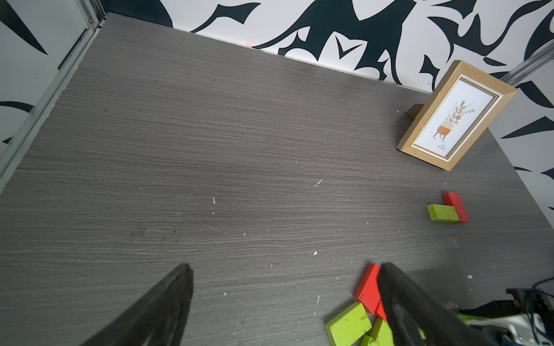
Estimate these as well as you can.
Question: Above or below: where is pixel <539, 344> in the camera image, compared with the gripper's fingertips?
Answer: Pixel <539, 344> appears below the gripper's fingertips in the camera image.

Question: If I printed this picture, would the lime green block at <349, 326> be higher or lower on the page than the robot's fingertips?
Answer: In the picture, the lime green block at <349, 326> appears lower than the robot's fingertips.

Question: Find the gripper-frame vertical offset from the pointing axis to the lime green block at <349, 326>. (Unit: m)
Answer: The up/down offset of the lime green block at <349, 326> from the tool axis, in the gripper frame, is 0.210 meters down.

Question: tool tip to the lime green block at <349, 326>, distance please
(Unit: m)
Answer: The fingertips are 0.241 meters from the lime green block at <349, 326>.

